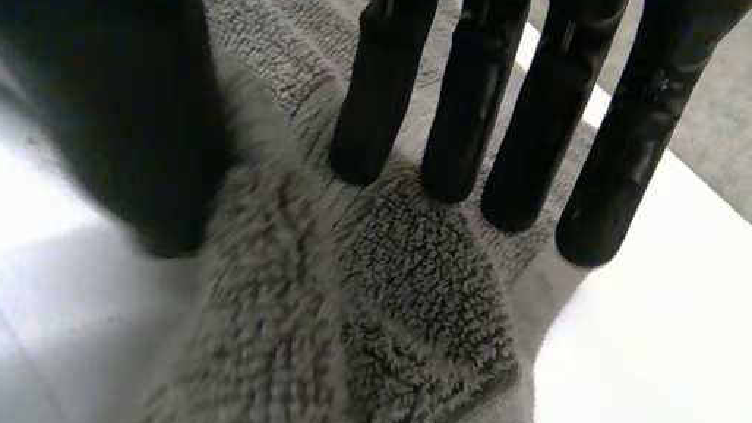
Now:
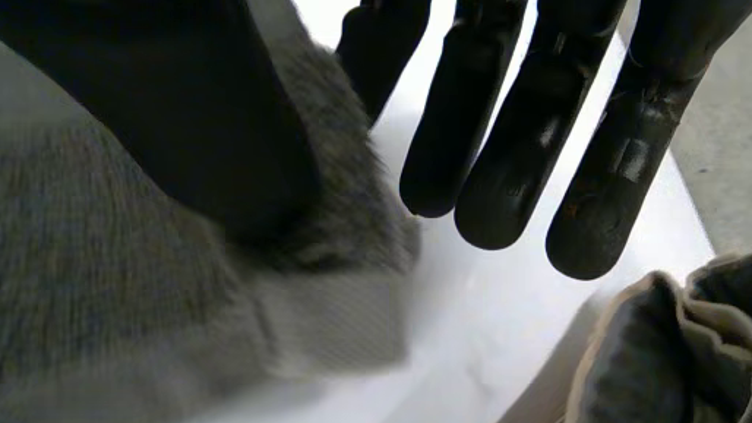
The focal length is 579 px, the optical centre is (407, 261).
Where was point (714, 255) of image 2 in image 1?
out of view
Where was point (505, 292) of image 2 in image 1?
[738, 421]
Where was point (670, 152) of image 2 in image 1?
out of view
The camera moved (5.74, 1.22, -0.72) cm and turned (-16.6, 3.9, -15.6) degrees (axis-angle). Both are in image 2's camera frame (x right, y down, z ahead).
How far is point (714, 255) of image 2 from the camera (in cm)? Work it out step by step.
Same point in image 1: out of view, so can't triangulate
Estimated depth ≈ 51.7 cm
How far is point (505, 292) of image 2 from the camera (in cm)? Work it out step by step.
Same point in image 1: (738, 421)
Lens distortion: small
Without the rotation = (738, 421) rotated by (16.6, -3.9, 15.6) degrees = (644, 319)
Parallax in x = 644 - 505 = 139 px
Pixels from centre = 644 - 407 = 237 px
Depth = (focal length × move right - pixels from centre × move ahead) / parallax = (579 × 5.74 - 237 × (-0.72)) / 139 = (3323.46 - (-170.64)) / 139 = 3494.1 / 139 = 25.1 cm
